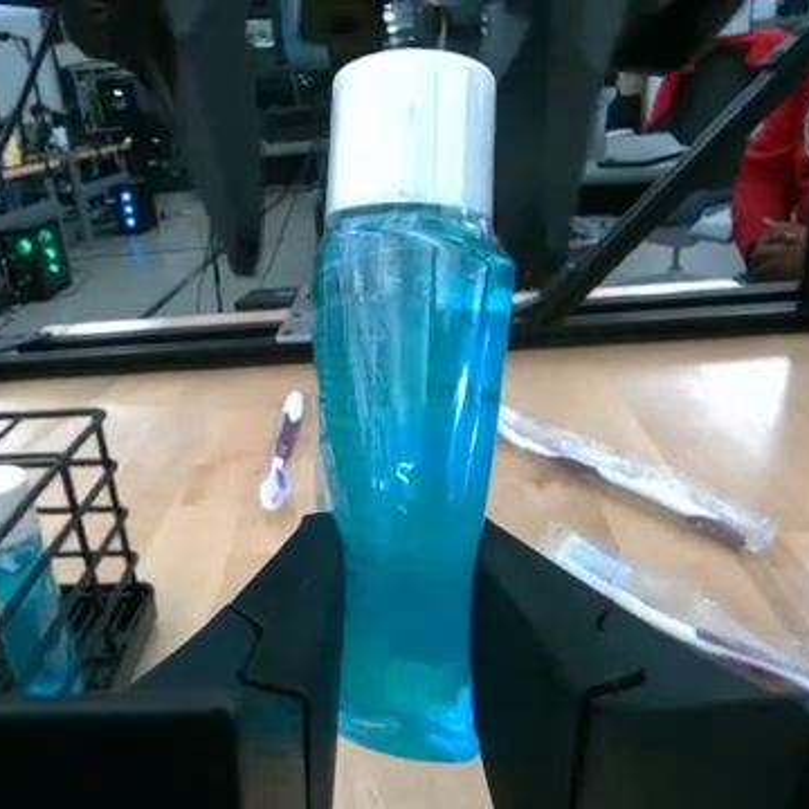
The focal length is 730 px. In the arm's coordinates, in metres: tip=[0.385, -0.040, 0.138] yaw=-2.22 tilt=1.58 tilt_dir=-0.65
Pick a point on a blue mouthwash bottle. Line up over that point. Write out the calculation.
Blue mouthwash bottle: at (401, 405)
Where the gripper would land: (390, 538)
Offset right in the picture ≈ 0.002 m
Offset up in the picture ≈ -0.012 m, after correcting for the viewing angle (in raw pixels, the point is above the landing spot)
Picture right, in the arm's axes = (cos(yaw), sin(yaw)) = (cos(-2.22), sin(-2.22)) = (-0.605, -0.797)
Picture up, in the arm's axes = (-sin(yaw), cos(yaw)) = (0.797, -0.605)
Move = offset right × picture right + offset up × picture up = 0.002 × (-0.605, -0.797) + (-0.012) × (0.797, -0.605) = (-0.011, 0.006) m
Goal = tip + move = (0.385, -0.040) + (-0.011, 0.006) = (0.374, -0.034) m
Distance to move = √((-0.011)² + 0.006²) = 0.013 m
Lined up already (within 0.02 m)? 0.013 < 0.02, so yes
